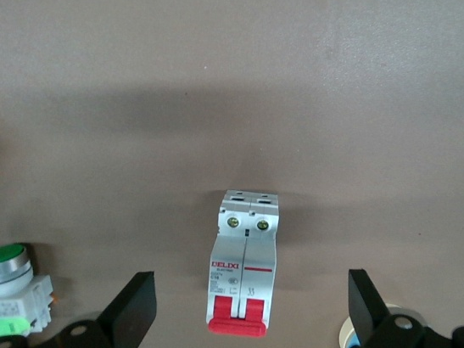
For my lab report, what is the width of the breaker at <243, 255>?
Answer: 0.036 m
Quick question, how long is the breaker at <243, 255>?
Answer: 0.088 m
